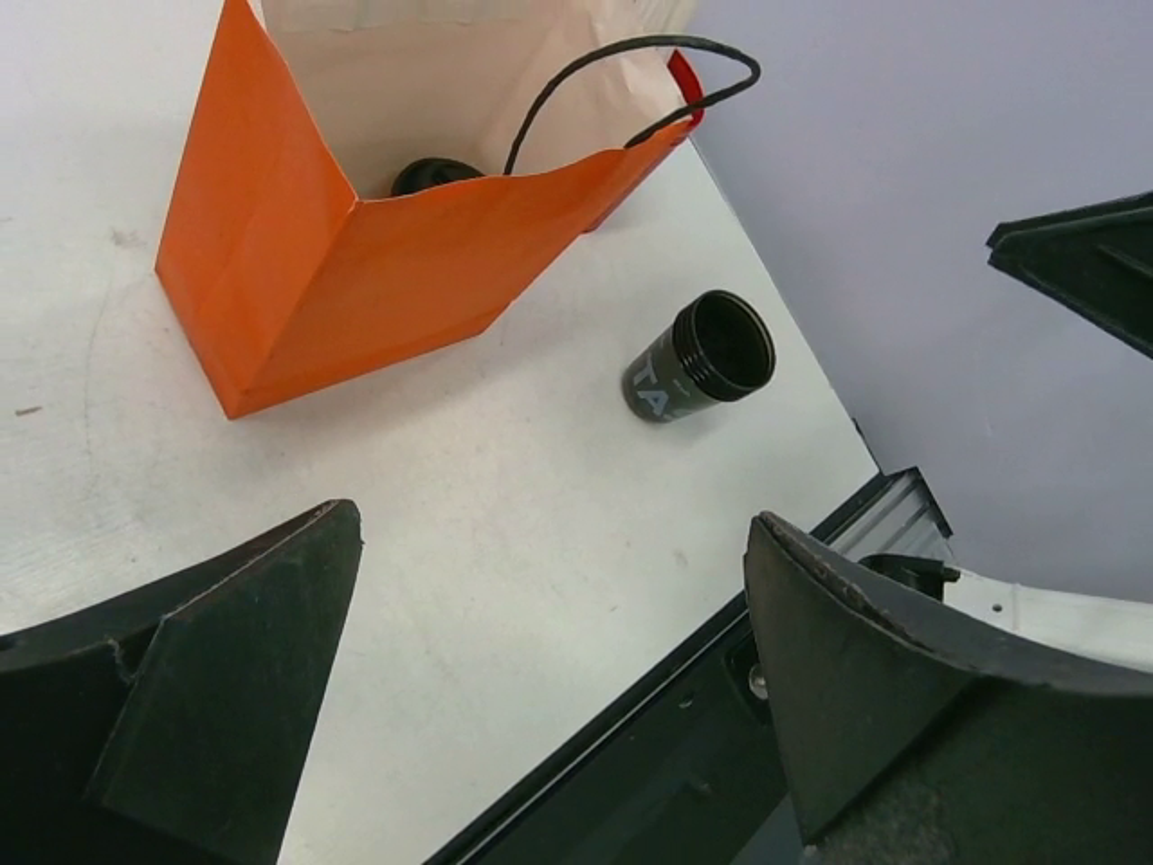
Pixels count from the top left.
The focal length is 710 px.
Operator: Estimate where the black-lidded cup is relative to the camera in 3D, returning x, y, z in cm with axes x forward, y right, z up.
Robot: 60.6, 13.5, 7.2
